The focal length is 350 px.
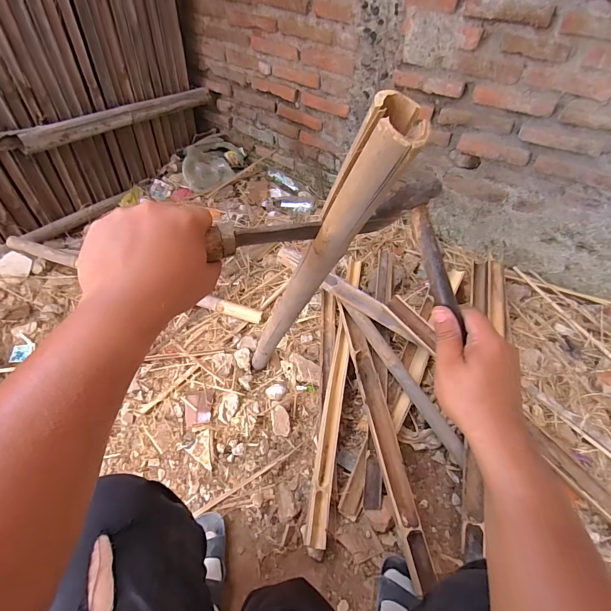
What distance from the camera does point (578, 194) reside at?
111.9 cm

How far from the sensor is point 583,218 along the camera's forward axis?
113.8 centimetres

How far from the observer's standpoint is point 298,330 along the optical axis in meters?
1.048

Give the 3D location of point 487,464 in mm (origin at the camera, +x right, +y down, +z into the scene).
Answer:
(153, 134, 299)

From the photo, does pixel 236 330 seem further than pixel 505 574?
Yes

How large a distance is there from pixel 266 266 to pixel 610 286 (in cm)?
119.1

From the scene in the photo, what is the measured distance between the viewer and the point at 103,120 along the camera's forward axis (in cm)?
127.4

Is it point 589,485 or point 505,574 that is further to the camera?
point 589,485

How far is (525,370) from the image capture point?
980mm

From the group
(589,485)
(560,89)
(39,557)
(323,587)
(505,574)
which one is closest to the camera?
(39,557)

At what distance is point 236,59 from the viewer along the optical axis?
1.526m

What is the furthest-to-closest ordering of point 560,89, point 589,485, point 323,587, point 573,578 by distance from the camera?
point 560,89 → point 589,485 → point 323,587 → point 573,578

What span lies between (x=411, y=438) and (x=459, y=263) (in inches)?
27.23

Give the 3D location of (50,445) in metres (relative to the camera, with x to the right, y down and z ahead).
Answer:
(-0.142, 0.078, 0.198)

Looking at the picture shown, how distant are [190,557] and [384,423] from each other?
54.2 cm

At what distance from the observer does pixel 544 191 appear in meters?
1.162

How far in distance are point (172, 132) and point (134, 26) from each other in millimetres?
387

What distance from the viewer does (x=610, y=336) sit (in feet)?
3.655

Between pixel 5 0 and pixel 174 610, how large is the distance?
1517mm

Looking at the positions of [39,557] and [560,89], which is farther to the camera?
[560,89]

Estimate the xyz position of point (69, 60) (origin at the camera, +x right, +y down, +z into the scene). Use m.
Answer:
(-0.780, -0.811, 1.175)

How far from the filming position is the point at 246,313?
1.054 metres

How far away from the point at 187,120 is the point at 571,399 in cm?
181.6
